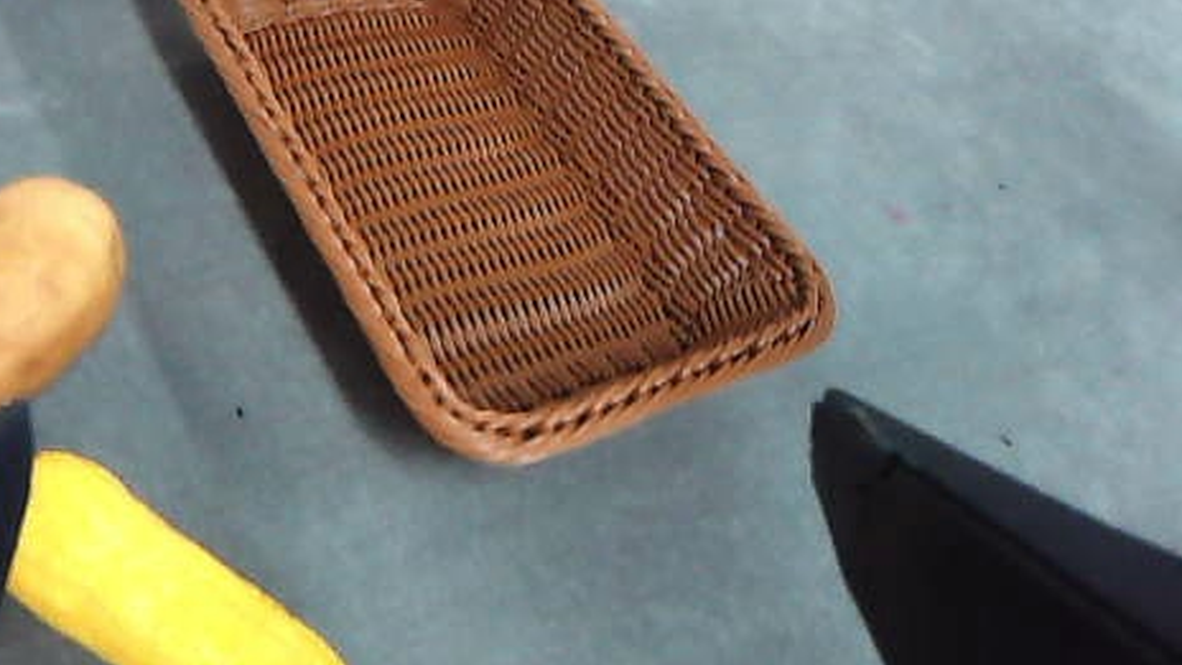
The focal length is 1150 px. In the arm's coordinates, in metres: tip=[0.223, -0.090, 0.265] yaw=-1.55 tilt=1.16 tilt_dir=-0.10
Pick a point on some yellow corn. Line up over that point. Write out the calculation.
Yellow corn: at (184, 612)
Going straight down, the gripper lands: below the picture
Offset right in the picture ≈ -0.013 m
Offset up in the picture ≈ 0.076 m
Picture right, in the arm's axes = (cos(yaw), sin(yaw)) = (cos(-1.55), sin(-1.55)) = (0.021, -1.000)
Picture up, in the arm's axes = (-sin(yaw), cos(yaw)) = (1.000, 0.021)
Move = offset right · picture right + offset up · picture up = -0.013 · (0.021, -1.000) + 0.076 · (1.000, 0.021) = (0.076, 0.015) m
Goal = tip + move = (0.223, -0.090) + (0.076, 0.015) = (0.299, -0.075) m
Length of the move = √(0.076² + 0.015²) = 0.077 m
Lined up before the move (within 0.02 m)? 0.077 ≥ 0.02, so no
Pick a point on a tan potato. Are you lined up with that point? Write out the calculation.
Tan potato: at (1, 301)
Going straight down, the gripper lands: below the picture
Offset right in the picture ≈ -0.085 m
Offset up in the picture ≈ 0.161 m
Picture right, in the arm's axes = (cos(yaw), sin(yaw)) = (cos(-1.55), sin(-1.55)) = (0.021, -1.000)
Picture up, in the arm's axes = (-sin(yaw), cos(yaw)) = (1.000, 0.021)
Move = offset right · picture right + offset up · picture up = -0.085 · (0.021, -1.000) + 0.161 · (1.000, 0.021) = (0.159, 0.088) m
Goal = tip + move = (0.223, -0.090) + (0.159, 0.088) = (0.382, -0.002) m
Length of the move = √(0.159² + 0.088²) = 0.182 m
Lined up (within 0.02 m)? 0.182 ≥ 0.02, so no
